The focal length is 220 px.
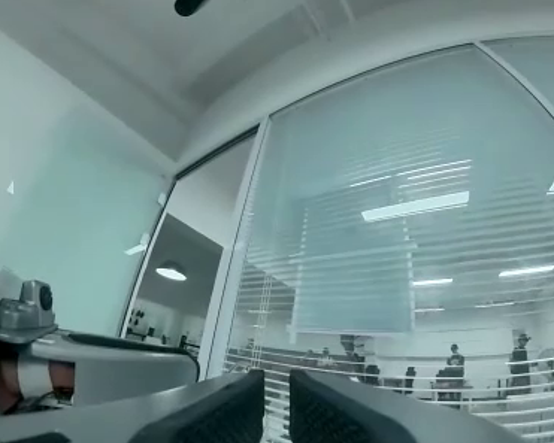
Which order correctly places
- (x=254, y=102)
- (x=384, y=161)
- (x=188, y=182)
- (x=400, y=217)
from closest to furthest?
(x=400, y=217)
(x=384, y=161)
(x=254, y=102)
(x=188, y=182)

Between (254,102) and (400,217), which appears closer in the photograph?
(400,217)

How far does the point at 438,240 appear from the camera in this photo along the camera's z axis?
1.486 ft

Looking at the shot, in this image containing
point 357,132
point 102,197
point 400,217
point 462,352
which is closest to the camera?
point 462,352

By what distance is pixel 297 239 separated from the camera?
68.6cm

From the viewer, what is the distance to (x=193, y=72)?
6.365 feet

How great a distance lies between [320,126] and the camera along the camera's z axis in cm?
92.4

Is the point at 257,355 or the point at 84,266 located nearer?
the point at 257,355

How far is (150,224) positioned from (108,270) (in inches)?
16.68

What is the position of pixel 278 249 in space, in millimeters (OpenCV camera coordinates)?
(5, 89, 708)

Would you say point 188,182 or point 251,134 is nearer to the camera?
point 251,134

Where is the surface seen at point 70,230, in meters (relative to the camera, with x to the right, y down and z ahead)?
(-1.215, 0.005, 1.056)

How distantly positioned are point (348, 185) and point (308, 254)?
0.246 m

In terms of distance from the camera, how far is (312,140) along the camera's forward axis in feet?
2.946

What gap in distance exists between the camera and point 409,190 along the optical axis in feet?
1.823

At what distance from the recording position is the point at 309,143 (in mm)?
897

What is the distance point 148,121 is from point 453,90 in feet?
7.243

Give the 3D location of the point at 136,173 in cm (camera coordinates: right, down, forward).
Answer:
(-99.2, -36.9, 146.5)

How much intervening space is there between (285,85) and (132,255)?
144.7 centimetres

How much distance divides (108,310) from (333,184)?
4.629ft

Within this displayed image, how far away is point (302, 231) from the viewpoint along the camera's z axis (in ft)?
2.267

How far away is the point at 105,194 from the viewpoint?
1.266 metres

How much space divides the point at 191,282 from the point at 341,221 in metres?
3.533
